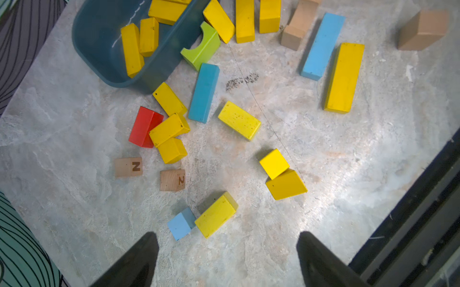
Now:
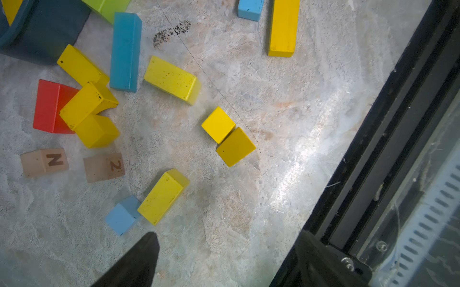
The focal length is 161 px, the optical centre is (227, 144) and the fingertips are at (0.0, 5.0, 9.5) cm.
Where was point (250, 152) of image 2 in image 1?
[301, 193]
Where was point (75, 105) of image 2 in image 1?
[162, 129]
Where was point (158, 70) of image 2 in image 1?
[231, 112]
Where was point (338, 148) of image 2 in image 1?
[385, 204]
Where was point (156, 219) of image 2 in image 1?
[209, 233]
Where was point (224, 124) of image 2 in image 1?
[280, 164]
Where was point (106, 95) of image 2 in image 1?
[185, 124]
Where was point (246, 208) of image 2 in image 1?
[286, 241]
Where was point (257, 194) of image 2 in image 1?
[299, 230]
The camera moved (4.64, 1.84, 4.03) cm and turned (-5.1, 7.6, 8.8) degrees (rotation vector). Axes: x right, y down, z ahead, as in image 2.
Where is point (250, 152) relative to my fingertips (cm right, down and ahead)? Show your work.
Same point in image 1: (301, 193)
Lens distortion: small
Corrected for the turn = (301, 193) rotated by (5.1, -7.6, -8.8) degrees = (280, 166)
Shift in x = 280 - 250 = 30 px
Pixels from centre = 280 - 227 = 53 px
Depth = (focal length * move right - pixels from centre * move ahead) / shift = (161 * 4.64 - 53 * 4.03) / 30 = (747.04 - 213.59) / 30 = 533.45 / 30 = 17.8 cm
Right of the camera = (x - centre x) * depth / focal length = (250 - 227) * 17.8 / 161 = 2.5 cm
Down from the camera = (y - centre y) * depth / focal length = (152 - 144) * 17.8 / 161 = 0.9 cm
From the fingertips = (right, down, depth) - fingertips = (2.5, 0.9, 17.8) - (0.0, 5.0, 9.5) = (2.5, -4.1, 8.3) cm
Between the fingers? no
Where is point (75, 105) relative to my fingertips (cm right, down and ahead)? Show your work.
Same point in image 1: (162, 129)
Lens distortion: small
Corrected for the turn = (162, 129) rotated by (5.1, -7.6, -8.8) degrees = (132, 126)
Shift in x = 132 - 75 = 57 px
Pixels from centre = 132 - 227 = -95 px
Depth = (focal length * move right - pixels from centre * move ahead) / shift = (161 * 4.64 - (-95) * 4.03) / 57 = (747.04 - (-382.85)) / 57 = 1129.89 / 57 = 19.8 cm
Right of the camera: about -18.7 cm
Down from the camera: about -4.5 cm
From the fingertips = (right, down, depth) - fingertips = (-18.7, -4.5, 19.8) - (0.0, 5.0, 9.5) = (-18.7, -9.5, 10.3) cm
Between the fingers? no
